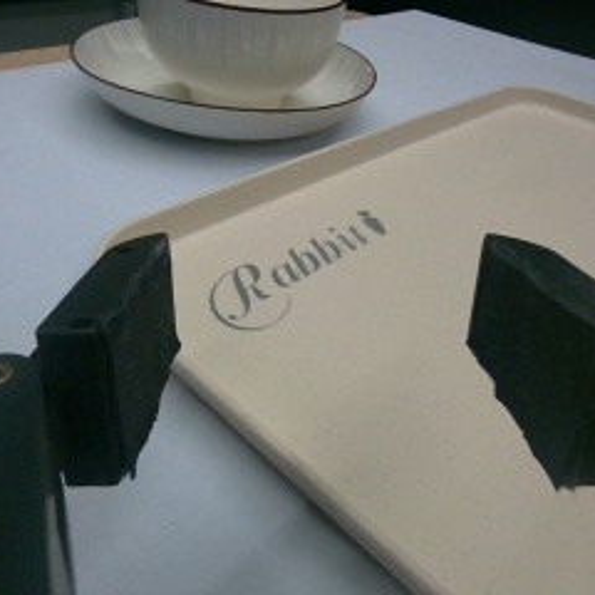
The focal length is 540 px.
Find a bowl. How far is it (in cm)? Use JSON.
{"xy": [241, 48], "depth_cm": 26.4}
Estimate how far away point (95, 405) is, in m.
0.077
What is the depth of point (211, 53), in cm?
27.0
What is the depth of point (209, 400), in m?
0.153
